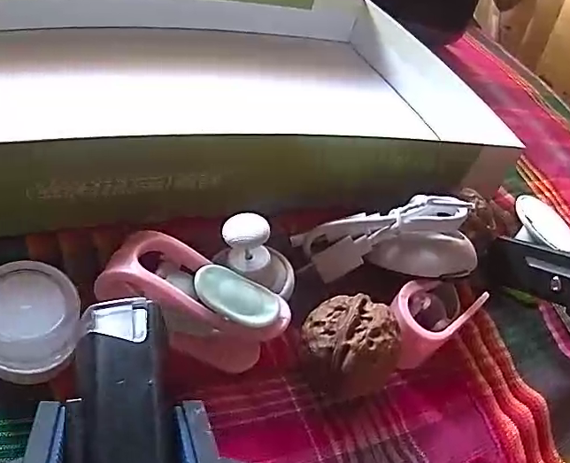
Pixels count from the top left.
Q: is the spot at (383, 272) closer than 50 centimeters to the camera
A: yes
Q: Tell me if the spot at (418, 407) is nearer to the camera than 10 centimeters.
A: no
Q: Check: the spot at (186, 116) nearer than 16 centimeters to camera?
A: no
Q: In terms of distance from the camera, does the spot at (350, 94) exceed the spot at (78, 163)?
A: yes
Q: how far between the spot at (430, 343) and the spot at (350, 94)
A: about 16.7 centimeters
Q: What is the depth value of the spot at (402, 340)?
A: about 16.1 centimeters
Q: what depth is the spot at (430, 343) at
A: about 15.9 centimeters
